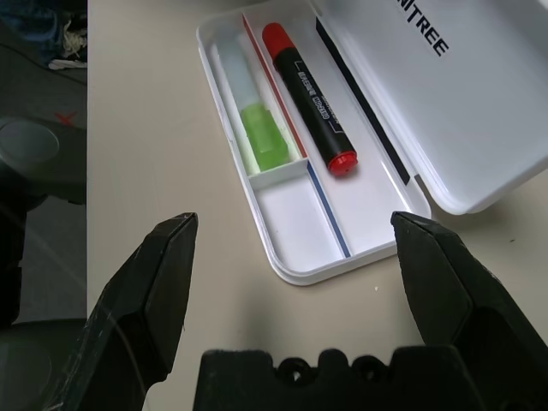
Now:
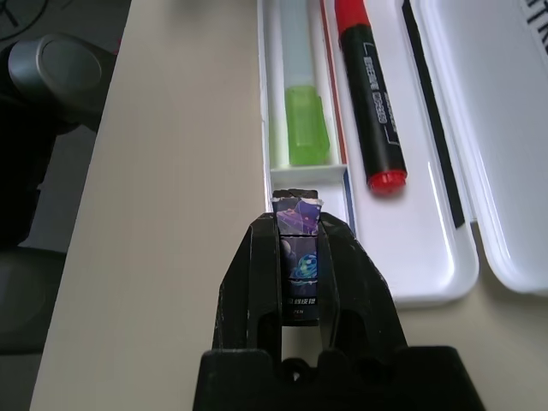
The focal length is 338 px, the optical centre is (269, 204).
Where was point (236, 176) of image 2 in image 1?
[219, 191]
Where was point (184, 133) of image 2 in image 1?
[164, 167]
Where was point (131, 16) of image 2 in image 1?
[90, 82]
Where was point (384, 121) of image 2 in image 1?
[327, 117]
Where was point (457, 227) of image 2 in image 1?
[406, 183]
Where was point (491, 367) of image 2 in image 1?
hidden
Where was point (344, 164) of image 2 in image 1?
[305, 158]
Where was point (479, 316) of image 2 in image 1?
hidden
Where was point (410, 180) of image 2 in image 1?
[360, 157]
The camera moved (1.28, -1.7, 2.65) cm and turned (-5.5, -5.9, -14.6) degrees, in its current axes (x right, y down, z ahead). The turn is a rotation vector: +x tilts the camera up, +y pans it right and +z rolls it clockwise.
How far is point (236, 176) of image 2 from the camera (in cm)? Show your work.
Match in image 1: (219, 191)
Lens distortion: small
Corrected for the turn = (219, 191) rotated by (5.5, 5.9, 14.6) degrees = (262, 151)
Shift in x = 262 - 236 = 26 px
Pixels from centre = 262 - 269 = -7 px
Depth = (focal length * move right - pixels from centre * move ahead) / shift = (338 * 1.28 - (-7) * 2.65) / 26 = (432.64 - (-18.55)) / 26 = 451.19 / 26 = 17.4 cm
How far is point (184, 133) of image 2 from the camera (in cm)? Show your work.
Match in image 1: (164, 167)
Lens distortion: small
Corrected for the turn = (164, 167) rotated by (5.5, 5.9, 14.6) degrees = (216, 114)
Shift in x = 216 - 184 = 32 px
Pixels from centre = 216 - 269 = -53 px
Depth = (focal length * move right - pixels from centre * move ahead) / shift = (338 * 1.28 - (-53) * 2.65) / 32 = (432.64 - (-140.45)) / 32 = 573.09 / 32 = 17.9 cm
